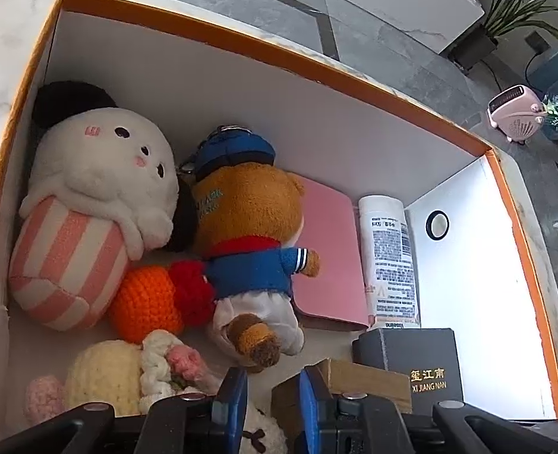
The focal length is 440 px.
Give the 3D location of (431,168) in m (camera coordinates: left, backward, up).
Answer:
(-0.111, -0.311, 0.045)

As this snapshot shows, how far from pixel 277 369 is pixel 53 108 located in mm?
186

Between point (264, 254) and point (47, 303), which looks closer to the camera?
point (47, 303)

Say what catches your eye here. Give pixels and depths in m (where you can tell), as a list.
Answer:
- pink case [330,255]
- dark box [419,368]
- lotion tube [389,255]: 0.319 m
- pink heater [514,112]: 1.647 m
- orange crochet toy [145,300]: 0.194 m
- orange-rimmed white box [217,26]: 0.191 m

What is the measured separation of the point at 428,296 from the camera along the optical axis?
328 mm

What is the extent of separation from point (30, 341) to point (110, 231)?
70 millimetres

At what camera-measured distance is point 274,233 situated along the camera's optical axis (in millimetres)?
232

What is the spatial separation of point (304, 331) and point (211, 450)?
0.184m

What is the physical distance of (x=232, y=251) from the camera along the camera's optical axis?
22.5 cm

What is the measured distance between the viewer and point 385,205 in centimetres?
33.2

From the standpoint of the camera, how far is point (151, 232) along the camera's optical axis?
19.6cm

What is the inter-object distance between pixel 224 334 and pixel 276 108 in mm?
125

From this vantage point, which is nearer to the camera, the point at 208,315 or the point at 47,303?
the point at 47,303

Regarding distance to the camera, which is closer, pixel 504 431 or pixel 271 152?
pixel 504 431

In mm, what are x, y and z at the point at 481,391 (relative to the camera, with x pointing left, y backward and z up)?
(-139, -267, -110)

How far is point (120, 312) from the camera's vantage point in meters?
0.195

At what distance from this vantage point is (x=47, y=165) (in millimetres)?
177

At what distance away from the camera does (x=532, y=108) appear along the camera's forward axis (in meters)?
1.592
